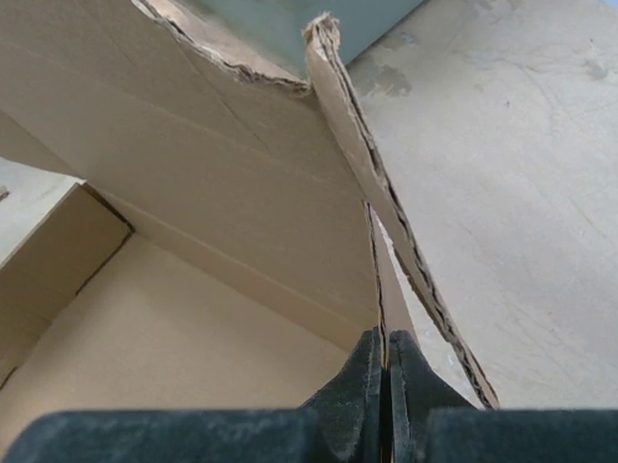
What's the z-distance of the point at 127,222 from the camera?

16.2 inches

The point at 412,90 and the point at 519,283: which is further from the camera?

the point at 412,90

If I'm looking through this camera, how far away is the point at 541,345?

12.6 inches

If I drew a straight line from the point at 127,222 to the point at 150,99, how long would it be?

10.7 inches

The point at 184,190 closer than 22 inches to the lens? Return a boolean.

true

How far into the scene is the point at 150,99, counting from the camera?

6.1 inches

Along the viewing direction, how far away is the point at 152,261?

16.3 inches

